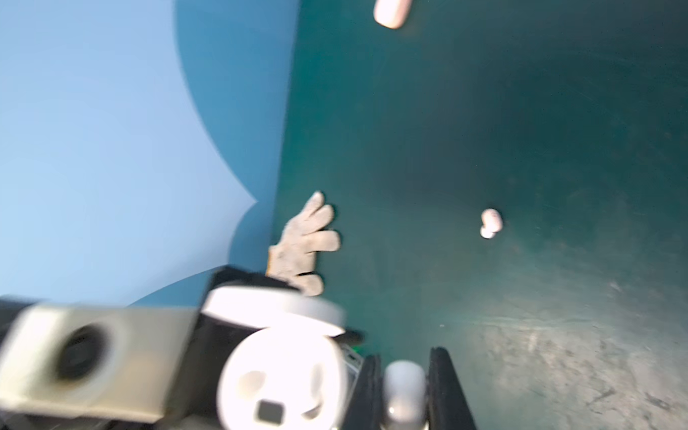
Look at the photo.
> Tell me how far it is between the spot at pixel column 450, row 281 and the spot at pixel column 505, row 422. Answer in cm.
I'd say 13.1 cm.
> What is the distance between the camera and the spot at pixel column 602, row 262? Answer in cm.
25.2 cm or so.
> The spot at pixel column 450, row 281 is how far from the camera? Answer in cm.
It's roughly 37.3 cm from the lens.
